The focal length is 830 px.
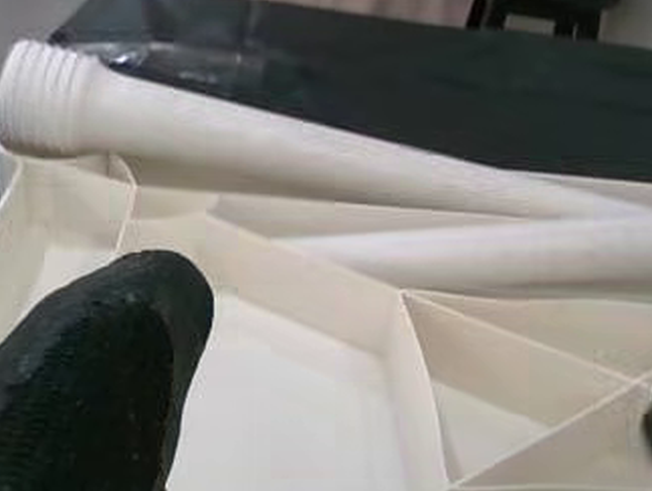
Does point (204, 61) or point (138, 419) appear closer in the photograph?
point (138, 419)

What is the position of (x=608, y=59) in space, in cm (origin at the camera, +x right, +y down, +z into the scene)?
(30.1, -19.7, 84.2)

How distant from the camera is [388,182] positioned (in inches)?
16.43

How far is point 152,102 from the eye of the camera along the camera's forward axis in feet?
1.349

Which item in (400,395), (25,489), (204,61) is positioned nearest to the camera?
(25,489)

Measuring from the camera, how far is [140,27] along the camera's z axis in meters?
0.707

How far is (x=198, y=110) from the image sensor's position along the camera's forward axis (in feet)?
1.363

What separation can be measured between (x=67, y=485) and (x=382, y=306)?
0.279 metres

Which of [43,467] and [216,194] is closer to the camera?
[43,467]

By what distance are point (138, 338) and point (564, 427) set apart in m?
0.237

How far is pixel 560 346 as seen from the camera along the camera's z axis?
1.128 ft

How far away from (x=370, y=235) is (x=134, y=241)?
10.7 cm

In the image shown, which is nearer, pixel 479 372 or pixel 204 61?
pixel 479 372

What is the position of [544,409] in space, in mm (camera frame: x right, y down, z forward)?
(85, 63, 317)

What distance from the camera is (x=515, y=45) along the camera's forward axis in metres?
0.851

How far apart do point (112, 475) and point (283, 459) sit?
0.227m

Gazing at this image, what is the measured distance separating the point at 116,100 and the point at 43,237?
2.98 inches

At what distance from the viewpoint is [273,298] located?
36.7cm

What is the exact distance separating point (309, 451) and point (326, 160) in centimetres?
16.3

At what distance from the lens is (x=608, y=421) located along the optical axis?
299mm

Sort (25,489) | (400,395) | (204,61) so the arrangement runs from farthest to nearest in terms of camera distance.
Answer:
(204,61) > (400,395) > (25,489)

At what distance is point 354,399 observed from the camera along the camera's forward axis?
321mm

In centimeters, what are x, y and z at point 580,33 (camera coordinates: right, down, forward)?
(41.5, -34.5, 129.4)
